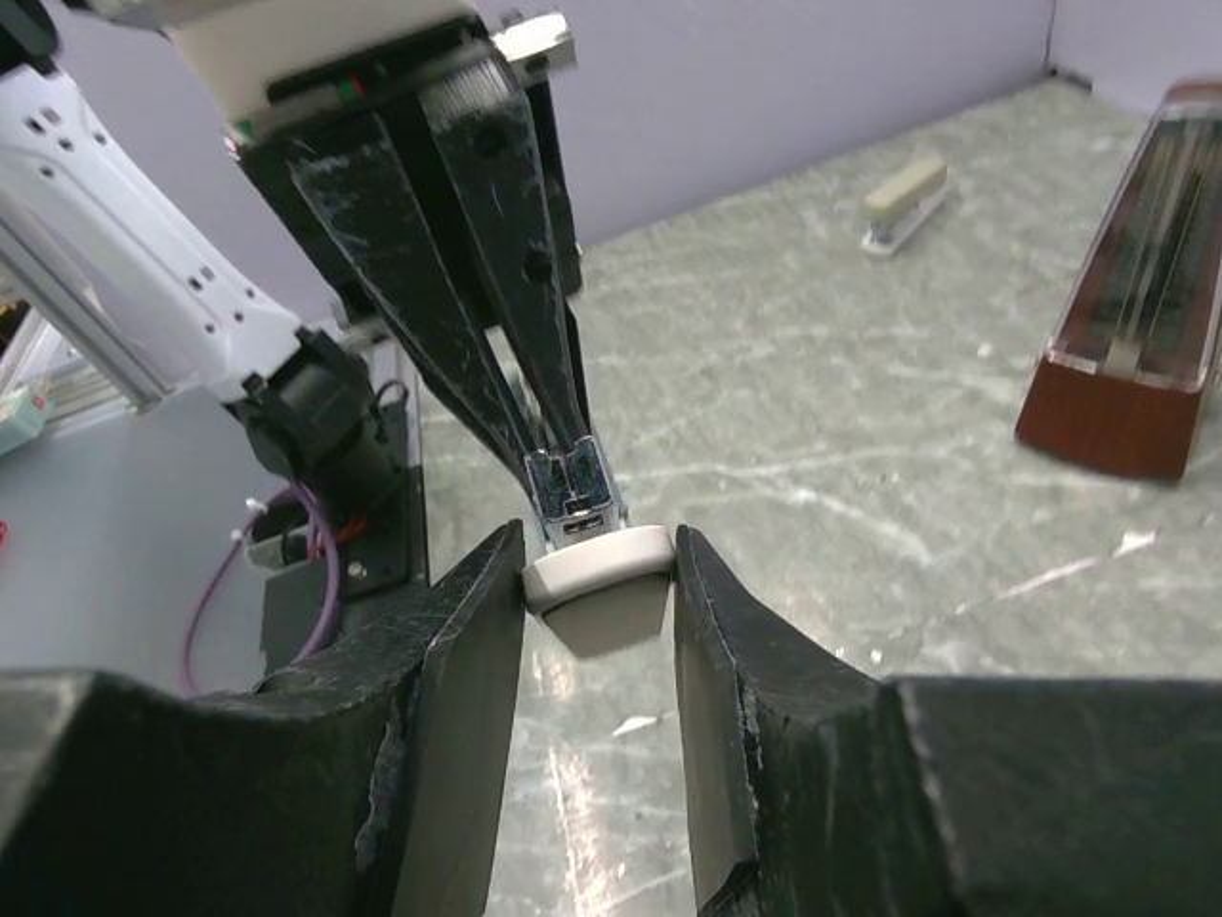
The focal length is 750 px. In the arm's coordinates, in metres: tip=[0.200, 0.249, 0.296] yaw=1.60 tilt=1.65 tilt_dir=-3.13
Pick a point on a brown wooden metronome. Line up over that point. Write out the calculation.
Brown wooden metronome: pixel (1127, 371)
Going straight down, the gripper lands at: (766, 915)
Offset right in the picture ≈ 0.239 m
Offset up in the picture ≈ 0.234 m
Picture right, in the arm's axes = (cos(yaw), sin(yaw)) = (cos(1.60), sin(1.60)) = (-0.029, 1.000)
Picture up, in the arm's axes = (-sin(yaw), cos(yaw)) = (-1.000, -0.029)
Move = offset right × picture right + offset up × picture up = 0.239 × (-0.029, 1.000) + 0.234 × (-1.000, -0.029) = (-0.241, 0.232) m
Target = tip + move = (0.200, 0.249) + (-0.241, 0.232) = (-0.041, 0.481) m
Distance to move = √((-0.241)² + 0.232²) = 0.335 m
Lined up before the move (within 0.02 m)? 0.335 ≥ 0.02, so no
